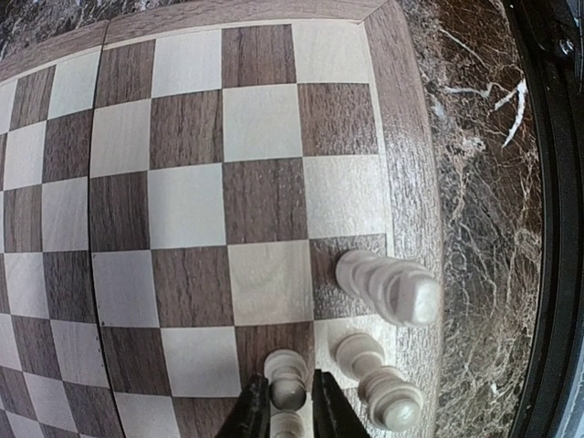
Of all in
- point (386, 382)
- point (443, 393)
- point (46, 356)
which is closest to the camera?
point (386, 382)

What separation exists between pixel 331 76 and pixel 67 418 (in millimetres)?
200

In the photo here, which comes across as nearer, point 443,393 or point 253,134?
point 253,134

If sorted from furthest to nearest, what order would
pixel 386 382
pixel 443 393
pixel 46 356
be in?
pixel 443 393 > pixel 46 356 > pixel 386 382

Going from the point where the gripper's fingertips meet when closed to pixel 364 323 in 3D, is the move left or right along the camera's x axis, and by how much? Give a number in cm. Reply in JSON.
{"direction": "right", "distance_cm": 2.8}

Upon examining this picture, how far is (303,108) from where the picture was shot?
115 mm

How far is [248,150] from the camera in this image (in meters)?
0.11

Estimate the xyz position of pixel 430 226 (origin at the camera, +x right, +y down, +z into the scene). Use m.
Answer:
(0.058, 0.003, 0.115)

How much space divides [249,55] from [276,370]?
0.400 ft

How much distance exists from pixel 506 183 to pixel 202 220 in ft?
0.52

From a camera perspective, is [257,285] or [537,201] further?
[537,201]

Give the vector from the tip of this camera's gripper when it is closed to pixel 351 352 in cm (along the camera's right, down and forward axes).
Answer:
(2.1, -0.7, 1.0)

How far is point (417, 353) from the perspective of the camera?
113 mm

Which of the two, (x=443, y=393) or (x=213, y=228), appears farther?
(x=443, y=393)

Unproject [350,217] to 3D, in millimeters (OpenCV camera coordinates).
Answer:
(25, -1, 114)

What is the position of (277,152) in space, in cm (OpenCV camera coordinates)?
(-0.2, -2.5, 11.4)

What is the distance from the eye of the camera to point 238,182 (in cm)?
11.4

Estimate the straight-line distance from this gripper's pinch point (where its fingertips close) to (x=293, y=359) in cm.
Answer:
1.6

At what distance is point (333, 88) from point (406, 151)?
38mm

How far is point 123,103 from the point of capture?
114 millimetres

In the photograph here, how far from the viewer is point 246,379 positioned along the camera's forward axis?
0.11 m

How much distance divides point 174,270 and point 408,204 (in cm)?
9.3

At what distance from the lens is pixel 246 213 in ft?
0.37

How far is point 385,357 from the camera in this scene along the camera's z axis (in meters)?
0.11

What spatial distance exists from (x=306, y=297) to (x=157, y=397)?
0.08m

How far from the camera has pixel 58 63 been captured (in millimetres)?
114

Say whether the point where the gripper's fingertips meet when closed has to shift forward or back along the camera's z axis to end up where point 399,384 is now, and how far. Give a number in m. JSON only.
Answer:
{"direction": "back", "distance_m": 0.022}
